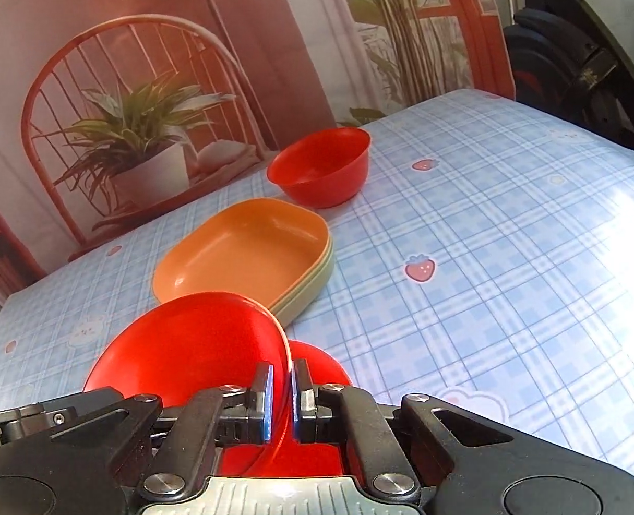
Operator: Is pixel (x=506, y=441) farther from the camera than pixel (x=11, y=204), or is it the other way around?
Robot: Pixel (x=11, y=204).
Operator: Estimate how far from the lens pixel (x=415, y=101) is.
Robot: 26.8 inches.
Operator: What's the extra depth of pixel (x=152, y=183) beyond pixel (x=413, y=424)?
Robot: 22.2 inches.
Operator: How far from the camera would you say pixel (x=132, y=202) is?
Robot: 25.9 inches.
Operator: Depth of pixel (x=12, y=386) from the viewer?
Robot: 14.6 inches.
